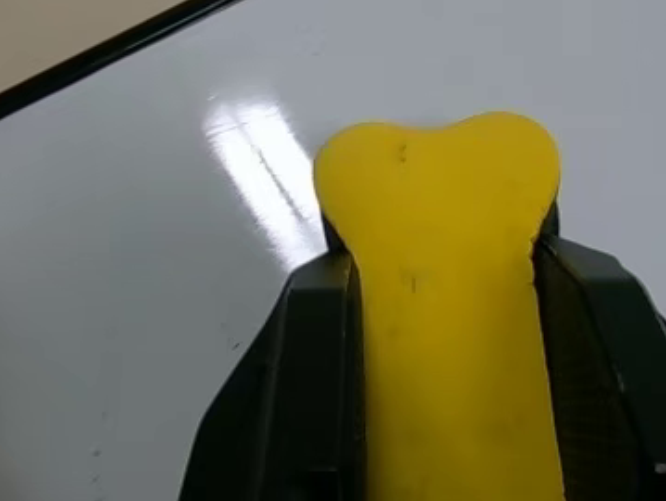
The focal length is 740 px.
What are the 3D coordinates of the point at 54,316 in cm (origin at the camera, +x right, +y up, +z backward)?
(-4.4, -1.0, -11.8)

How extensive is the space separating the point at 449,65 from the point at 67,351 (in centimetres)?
8.0

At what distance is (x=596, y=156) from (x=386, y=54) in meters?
0.041

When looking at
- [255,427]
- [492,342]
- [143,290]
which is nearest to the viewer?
[255,427]

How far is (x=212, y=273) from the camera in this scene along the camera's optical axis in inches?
4.74

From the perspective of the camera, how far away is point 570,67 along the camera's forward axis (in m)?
0.128

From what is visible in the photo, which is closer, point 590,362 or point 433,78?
point 590,362

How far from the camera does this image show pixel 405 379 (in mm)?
88

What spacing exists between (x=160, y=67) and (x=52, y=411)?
0.060m

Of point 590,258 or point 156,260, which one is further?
point 156,260

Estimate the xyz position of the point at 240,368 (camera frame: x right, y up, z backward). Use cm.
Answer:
(-0.9, -1.2, -7.6)

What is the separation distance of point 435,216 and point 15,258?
0.069 m

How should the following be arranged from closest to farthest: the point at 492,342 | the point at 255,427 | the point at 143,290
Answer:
the point at 255,427 → the point at 492,342 → the point at 143,290

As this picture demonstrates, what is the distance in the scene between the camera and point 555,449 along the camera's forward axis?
0.276 feet

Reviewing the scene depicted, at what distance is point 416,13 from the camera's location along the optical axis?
0.434 feet

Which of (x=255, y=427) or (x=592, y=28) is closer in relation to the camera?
(x=255, y=427)

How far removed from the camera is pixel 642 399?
65 millimetres

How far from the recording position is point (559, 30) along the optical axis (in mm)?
130

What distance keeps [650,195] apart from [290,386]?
0.263ft

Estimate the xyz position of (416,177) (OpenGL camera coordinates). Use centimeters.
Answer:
(1.2, 1.0, -9.9)

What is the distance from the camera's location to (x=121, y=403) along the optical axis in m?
0.114

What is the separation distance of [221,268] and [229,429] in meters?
0.054

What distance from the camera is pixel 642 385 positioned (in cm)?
6.7
